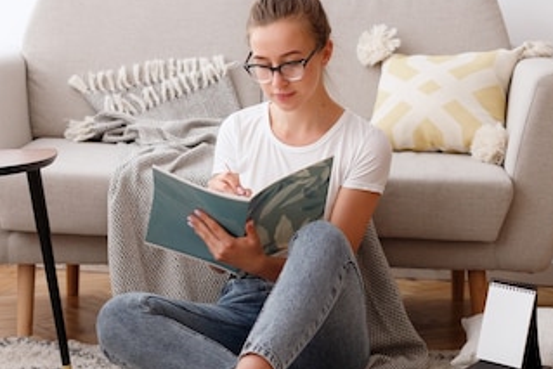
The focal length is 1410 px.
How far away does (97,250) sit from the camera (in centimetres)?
323

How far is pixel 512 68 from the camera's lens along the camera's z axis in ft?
11.7

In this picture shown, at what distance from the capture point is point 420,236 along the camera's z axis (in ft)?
10.5

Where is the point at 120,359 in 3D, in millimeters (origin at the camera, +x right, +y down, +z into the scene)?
(-292, 328, 2641)

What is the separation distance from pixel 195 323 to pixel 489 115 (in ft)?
3.67

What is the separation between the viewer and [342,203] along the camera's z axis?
8.79ft

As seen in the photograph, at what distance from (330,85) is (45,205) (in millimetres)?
1000

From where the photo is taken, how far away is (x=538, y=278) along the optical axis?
4.14 meters

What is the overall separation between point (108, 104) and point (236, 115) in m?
0.87

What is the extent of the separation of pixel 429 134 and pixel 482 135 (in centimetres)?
15

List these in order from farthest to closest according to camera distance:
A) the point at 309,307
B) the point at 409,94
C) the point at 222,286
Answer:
the point at 409,94
the point at 222,286
the point at 309,307

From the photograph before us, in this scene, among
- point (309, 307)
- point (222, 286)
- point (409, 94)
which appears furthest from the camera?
point (409, 94)

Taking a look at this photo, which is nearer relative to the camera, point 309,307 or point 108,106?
point 309,307

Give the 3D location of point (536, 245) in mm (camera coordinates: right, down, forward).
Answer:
(589, 137, 3226)

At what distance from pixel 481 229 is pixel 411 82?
1.73ft

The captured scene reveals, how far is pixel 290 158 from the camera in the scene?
8.97 feet

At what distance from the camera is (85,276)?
4.15 m

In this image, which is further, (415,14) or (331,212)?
(415,14)

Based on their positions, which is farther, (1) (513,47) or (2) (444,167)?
(1) (513,47)

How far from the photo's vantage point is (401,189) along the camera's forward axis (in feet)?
10.4

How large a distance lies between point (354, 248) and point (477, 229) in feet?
1.95

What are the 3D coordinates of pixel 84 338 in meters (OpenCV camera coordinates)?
(-0.46, 0.37, 3.36)

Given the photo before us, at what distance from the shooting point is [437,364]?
10.2ft
